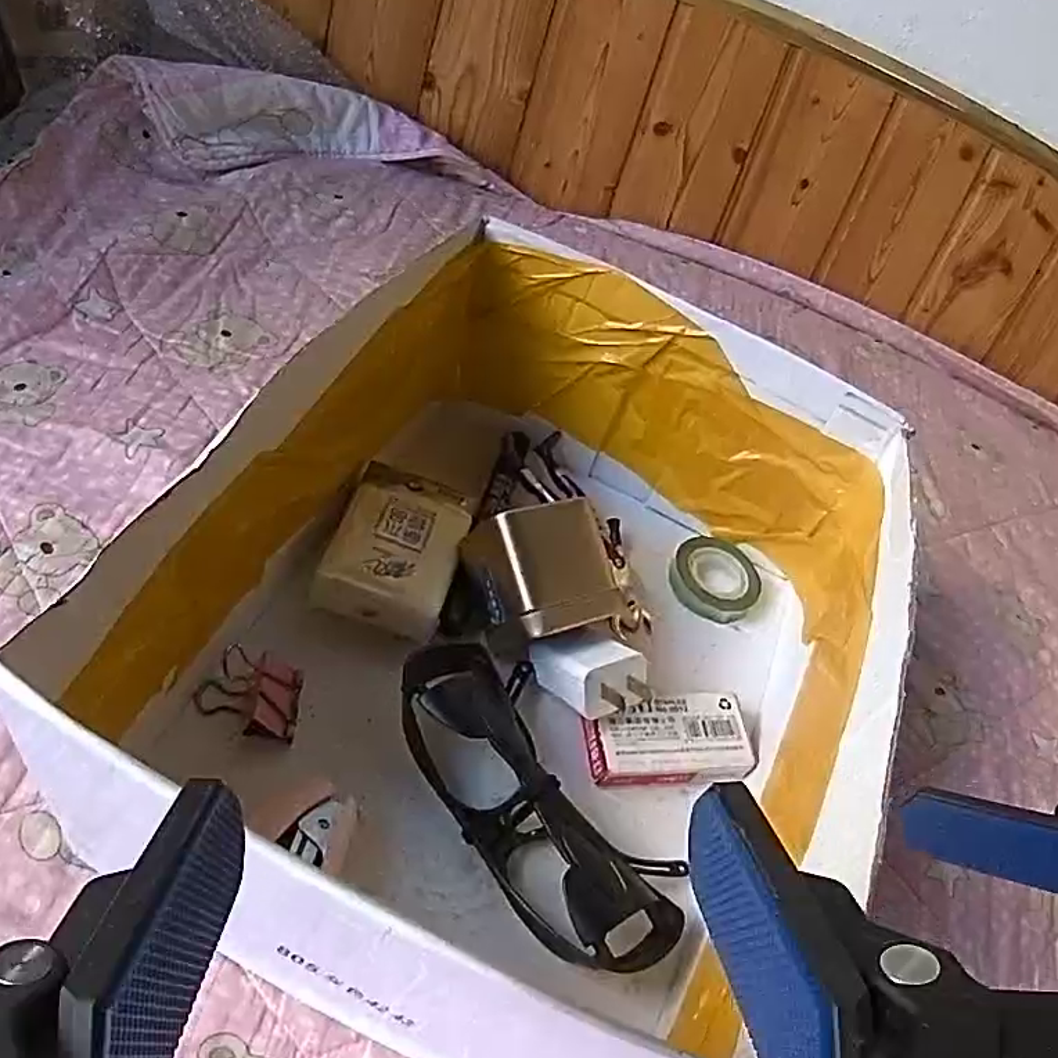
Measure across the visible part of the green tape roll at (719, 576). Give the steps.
True size ≈ 4.9 cm
Edge pixels: (680, 545), (749, 614)
Size in the image = √((749 − 680)² + (614 − 545)²) = 98 px
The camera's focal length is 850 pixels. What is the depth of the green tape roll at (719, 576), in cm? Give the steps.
Depth = focal length × true size / size in the image = 850 × 4.9 / 98 = 42.5 cm
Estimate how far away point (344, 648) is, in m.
0.351
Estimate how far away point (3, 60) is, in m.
0.537
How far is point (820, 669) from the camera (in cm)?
32.5
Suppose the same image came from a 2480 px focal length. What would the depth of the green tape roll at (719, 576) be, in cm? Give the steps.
Depth = focal length × true size / size in the image = 2480 × 4.9 / 98 = 124.0 cm
